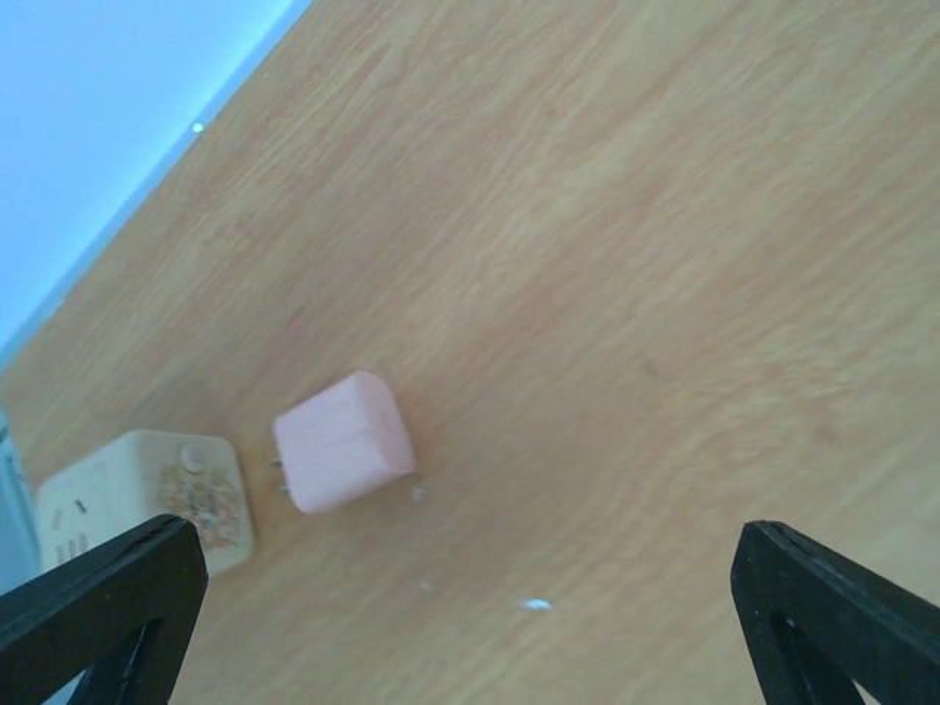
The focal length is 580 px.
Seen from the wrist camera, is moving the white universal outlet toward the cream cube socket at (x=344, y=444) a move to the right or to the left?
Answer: Right
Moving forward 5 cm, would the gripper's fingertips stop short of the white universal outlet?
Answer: Yes
